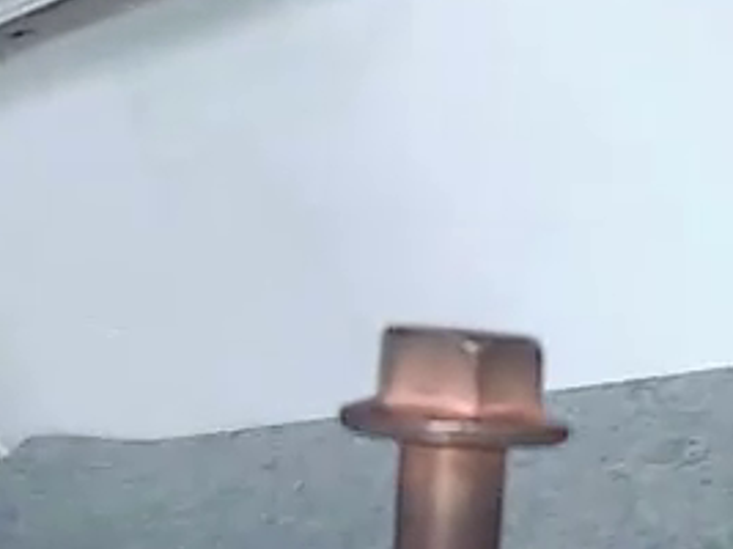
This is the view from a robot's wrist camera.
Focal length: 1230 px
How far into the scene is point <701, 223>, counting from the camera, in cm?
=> 50.5
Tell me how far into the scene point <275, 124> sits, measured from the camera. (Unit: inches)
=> 22.7
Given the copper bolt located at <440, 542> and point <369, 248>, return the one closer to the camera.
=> copper bolt located at <440, 542>
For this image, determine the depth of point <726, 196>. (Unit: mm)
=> 494
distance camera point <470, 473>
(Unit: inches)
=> 4.4
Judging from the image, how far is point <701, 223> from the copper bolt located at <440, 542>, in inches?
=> 16.4
